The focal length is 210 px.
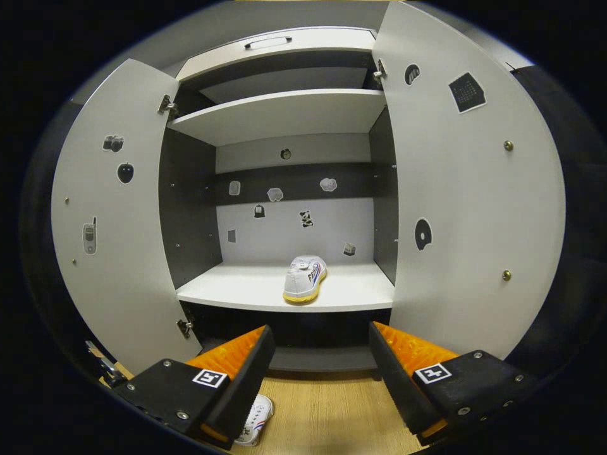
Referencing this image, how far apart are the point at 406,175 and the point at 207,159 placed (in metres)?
0.57

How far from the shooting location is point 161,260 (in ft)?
1.13

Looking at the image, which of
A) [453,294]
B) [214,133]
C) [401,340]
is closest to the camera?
[401,340]

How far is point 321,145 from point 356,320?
62.0cm

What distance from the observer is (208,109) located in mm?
347

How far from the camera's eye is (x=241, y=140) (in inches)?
22.96

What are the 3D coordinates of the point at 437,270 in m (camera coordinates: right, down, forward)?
(0.146, 0.053, 0.180)

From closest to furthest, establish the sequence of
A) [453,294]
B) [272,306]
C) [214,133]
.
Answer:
[453,294] → [272,306] → [214,133]

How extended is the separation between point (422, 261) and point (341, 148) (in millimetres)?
483

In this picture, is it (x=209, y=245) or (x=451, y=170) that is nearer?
(x=451, y=170)

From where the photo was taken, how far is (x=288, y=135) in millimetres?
582

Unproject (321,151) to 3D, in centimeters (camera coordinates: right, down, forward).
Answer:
(5.3, -26.8, 58.2)

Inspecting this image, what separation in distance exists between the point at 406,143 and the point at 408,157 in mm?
25

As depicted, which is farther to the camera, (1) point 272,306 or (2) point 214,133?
(2) point 214,133

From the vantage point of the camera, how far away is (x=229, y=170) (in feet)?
2.02

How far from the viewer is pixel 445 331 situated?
5.63 inches

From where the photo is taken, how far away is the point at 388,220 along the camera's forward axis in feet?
1.40

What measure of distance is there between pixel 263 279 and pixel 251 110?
469 mm

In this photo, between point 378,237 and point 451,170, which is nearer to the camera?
point 451,170

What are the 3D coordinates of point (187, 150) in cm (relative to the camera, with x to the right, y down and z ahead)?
(-32.3, -24.0, 45.1)

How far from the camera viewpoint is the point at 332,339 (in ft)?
1.49

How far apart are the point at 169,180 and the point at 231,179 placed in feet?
0.81

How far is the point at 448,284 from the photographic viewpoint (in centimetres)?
15.6
